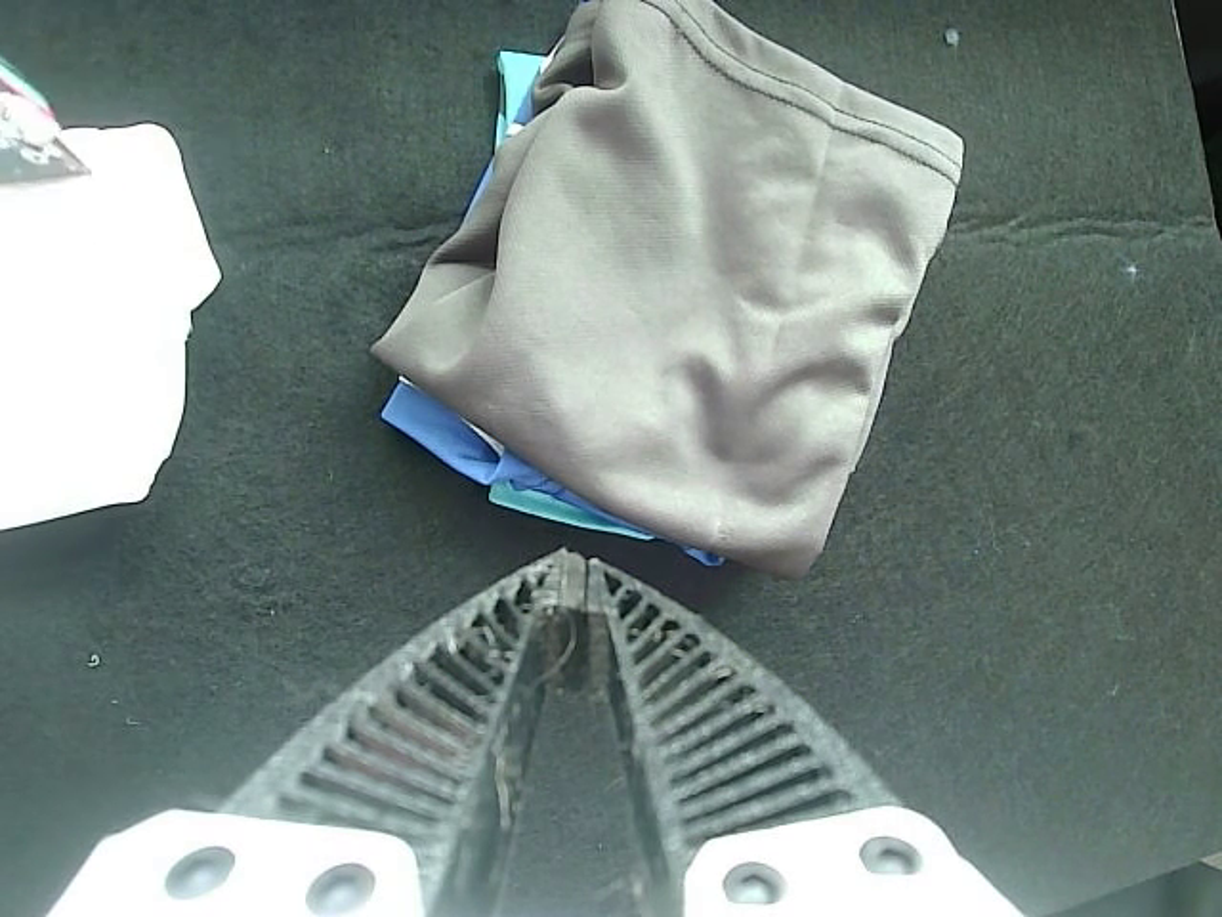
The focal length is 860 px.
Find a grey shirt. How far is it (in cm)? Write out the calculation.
Pixel: (707, 325)
Endpoints: (574, 490), (807, 62)
Size in the image = √((807 - 574)² + (490 - 62)²) = 487 px
True size ≈ 17.1 cm
Distance = focal length × true size / size in the image = 860 × 17.1 / 487 = 30.2 cm
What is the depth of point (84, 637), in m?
0.276
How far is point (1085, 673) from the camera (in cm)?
39.7
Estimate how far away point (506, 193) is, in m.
0.292
